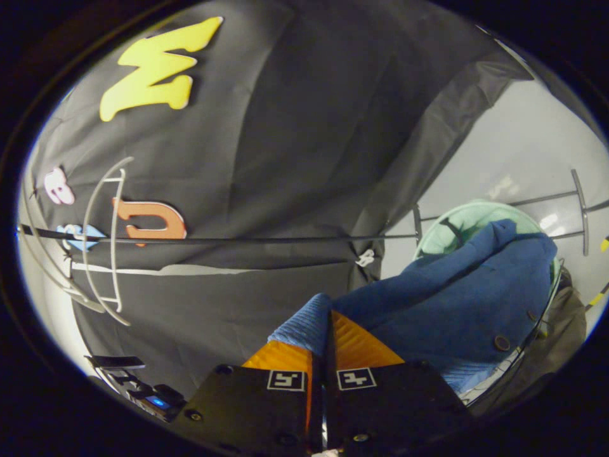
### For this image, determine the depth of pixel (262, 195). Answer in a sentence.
It's 70.0 cm away.

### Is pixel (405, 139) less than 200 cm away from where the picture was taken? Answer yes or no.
Yes.

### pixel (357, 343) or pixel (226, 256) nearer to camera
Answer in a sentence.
Pixel (357, 343) is nearer the lens.

